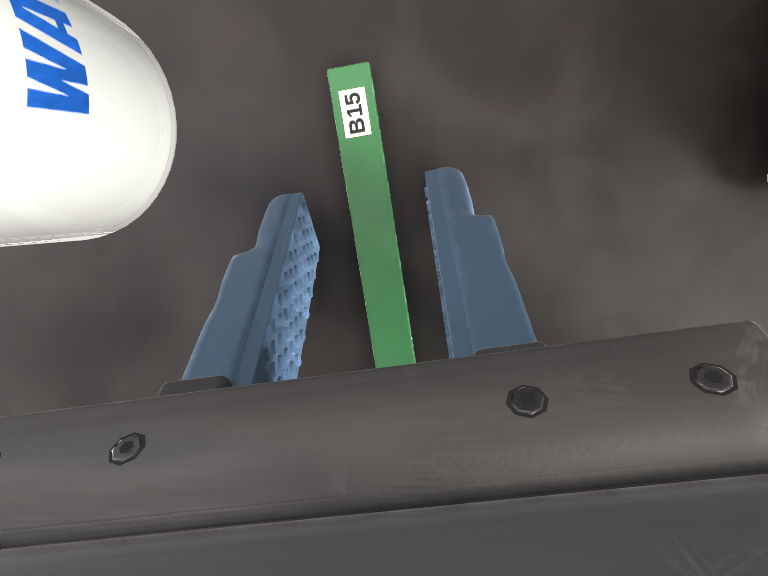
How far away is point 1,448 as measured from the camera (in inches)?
2.71

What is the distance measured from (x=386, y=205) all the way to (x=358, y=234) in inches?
0.50

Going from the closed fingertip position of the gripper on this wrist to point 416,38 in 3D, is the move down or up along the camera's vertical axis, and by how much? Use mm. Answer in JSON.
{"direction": "up", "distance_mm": 52}

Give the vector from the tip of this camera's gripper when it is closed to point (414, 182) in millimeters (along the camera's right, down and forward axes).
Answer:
(14, -10, 9)

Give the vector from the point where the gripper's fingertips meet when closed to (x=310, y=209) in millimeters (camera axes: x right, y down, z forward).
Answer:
(-19, -2, 13)

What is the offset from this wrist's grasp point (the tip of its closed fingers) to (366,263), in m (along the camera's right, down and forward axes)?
(-0.001, 0.015, 0.010)

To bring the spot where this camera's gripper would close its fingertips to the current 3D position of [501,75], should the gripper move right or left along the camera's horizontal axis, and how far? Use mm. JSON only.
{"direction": "right", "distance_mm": 40}

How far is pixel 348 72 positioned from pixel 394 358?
0.294ft

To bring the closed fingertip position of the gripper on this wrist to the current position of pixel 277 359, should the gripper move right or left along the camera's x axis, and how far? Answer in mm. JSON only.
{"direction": "left", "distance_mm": 18}

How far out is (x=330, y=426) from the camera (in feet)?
0.203

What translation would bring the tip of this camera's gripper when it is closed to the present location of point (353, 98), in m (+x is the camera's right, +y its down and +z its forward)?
(-0.005, -0.034, 0.002)

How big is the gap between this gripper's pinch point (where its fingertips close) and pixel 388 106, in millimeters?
34

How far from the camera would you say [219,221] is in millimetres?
166

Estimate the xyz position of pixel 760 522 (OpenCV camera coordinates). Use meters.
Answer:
(0.033, 0.020, 0.044)

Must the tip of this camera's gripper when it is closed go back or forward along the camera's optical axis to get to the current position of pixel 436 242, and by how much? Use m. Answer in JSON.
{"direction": "back", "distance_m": 0.038}

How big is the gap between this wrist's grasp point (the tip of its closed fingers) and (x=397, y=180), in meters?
0.017

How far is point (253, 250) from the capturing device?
4.86 inches

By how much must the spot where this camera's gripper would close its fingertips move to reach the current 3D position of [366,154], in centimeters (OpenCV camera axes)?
(-0.1, -1.8, 0.5)

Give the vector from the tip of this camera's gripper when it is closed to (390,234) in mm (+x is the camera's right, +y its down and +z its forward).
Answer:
(6, 6, 8)
